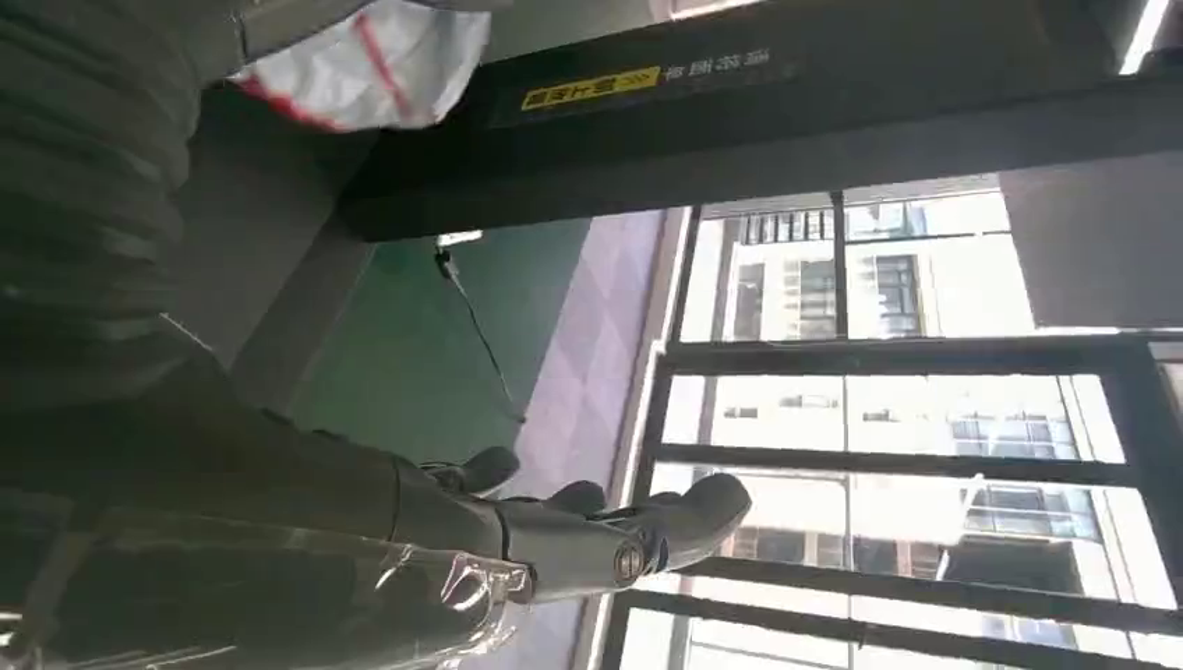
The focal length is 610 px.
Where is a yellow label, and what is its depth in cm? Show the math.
Position in the image: (634, 80)
Edge pixels: (522, 102), (659, 75)
Apparent span = √((659 - 522)² + (102 - 75)²) = 140 px
Physical span ≈ 9.4 cm
Distance from the camera = focal length · physical span / apparent span = 610 · 9.4 / 140 = 41.0 cm
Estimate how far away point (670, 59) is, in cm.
37.5
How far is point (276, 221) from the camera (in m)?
0.360
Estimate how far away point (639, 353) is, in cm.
309.7
